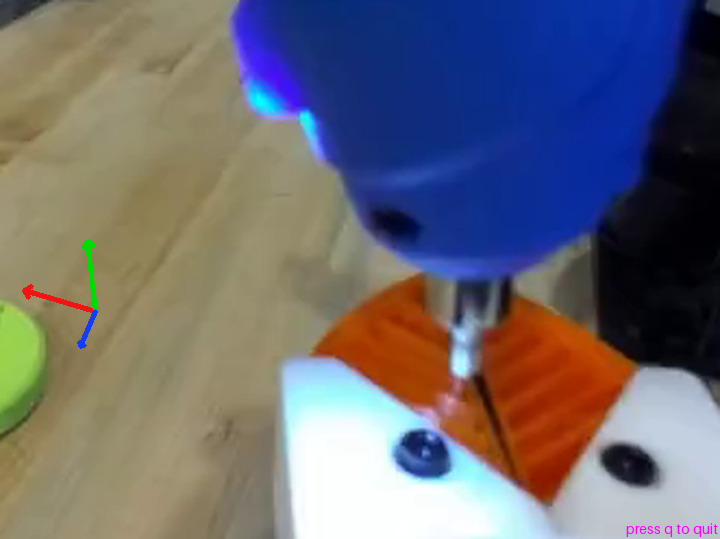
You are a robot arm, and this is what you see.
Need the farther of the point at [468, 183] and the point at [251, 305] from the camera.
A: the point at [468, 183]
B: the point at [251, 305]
B: the point at [251, 305]

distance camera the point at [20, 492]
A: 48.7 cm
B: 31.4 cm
B: 31.4 cm

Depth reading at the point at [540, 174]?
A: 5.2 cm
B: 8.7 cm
B: 8.7 cm

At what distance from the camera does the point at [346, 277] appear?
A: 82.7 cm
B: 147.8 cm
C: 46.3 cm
C: 46.3 cm

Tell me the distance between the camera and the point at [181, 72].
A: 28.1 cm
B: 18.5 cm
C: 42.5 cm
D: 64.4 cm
D: 64.4 cm

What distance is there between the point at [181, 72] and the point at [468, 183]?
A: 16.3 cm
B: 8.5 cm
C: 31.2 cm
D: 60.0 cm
D: 60.0 cm

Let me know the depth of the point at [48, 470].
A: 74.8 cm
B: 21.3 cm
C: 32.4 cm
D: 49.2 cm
C: 32.4 cm

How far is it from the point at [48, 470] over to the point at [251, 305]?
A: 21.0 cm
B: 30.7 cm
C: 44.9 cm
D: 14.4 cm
D: 14.4 cm

